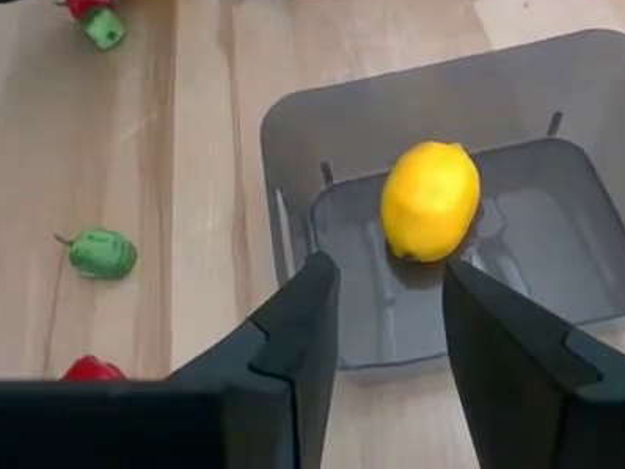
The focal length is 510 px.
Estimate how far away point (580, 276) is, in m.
0.273
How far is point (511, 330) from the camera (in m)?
0.073
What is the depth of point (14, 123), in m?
0.383
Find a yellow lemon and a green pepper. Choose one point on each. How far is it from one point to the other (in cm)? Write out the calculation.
Yellow lemon: pixel (431, 195), depth: about 25.6 cm
Green pepper: pixel (102, 251), depth: about 29.5 cm
Difference in the image plane: about 18.8 cm
Depth difference = 29.5 - 25.6 = 3.9 cm
Total distance = sqrt(difference in the image plane^2 + depth difference^2) = sqrt(18.8^2 + 3.9^2) = 19.2 cm
